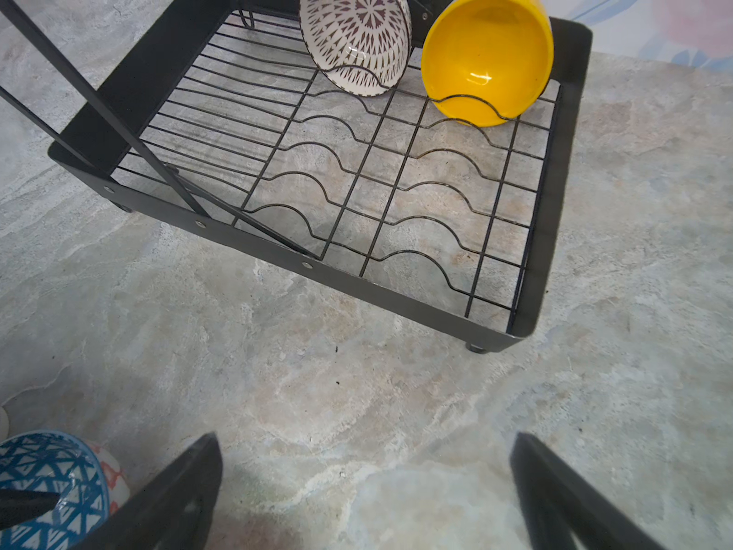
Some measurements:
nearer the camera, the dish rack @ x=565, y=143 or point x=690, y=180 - The dish rack @ x=565, y=143
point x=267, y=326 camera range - 27.1 centimetres
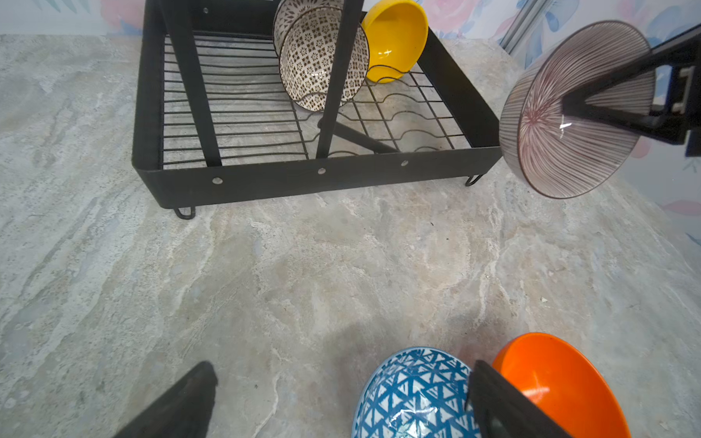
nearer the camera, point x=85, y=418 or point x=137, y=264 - Point x=85, y=418
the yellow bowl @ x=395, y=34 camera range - 42.5 centimetres
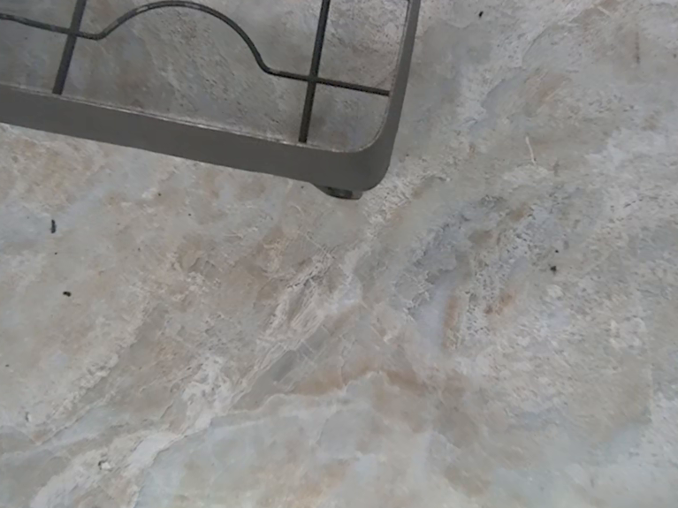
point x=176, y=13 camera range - 24.0 centimetres
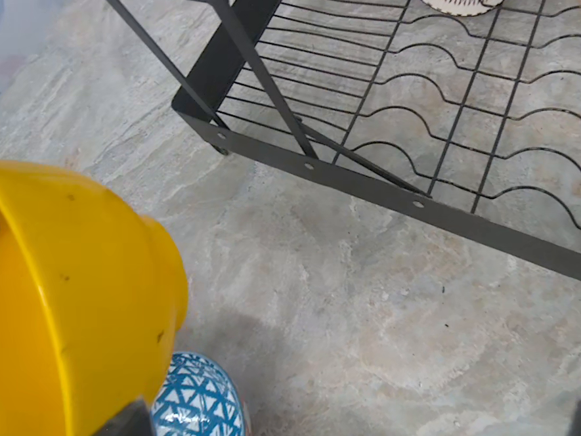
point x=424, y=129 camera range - 38.2 centimetres
